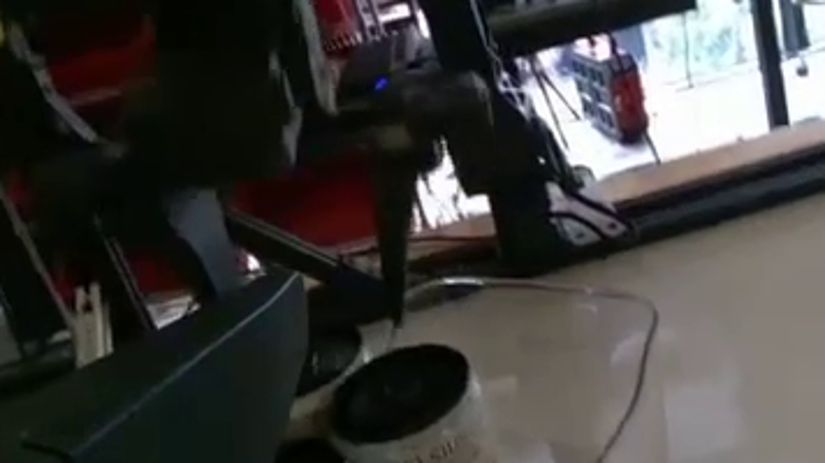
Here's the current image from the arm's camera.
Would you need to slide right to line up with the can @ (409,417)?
No

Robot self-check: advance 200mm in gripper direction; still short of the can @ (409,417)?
No

